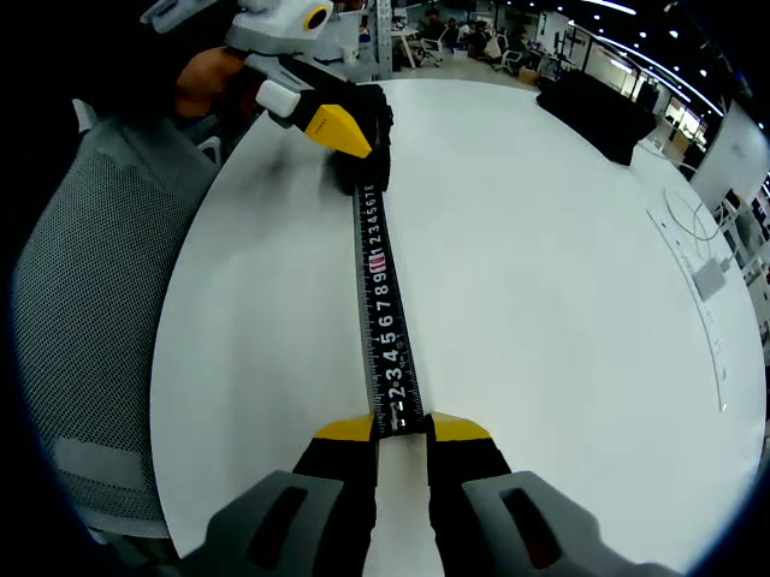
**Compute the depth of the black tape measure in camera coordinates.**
118 mm or so.

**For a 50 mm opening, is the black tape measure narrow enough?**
Yes

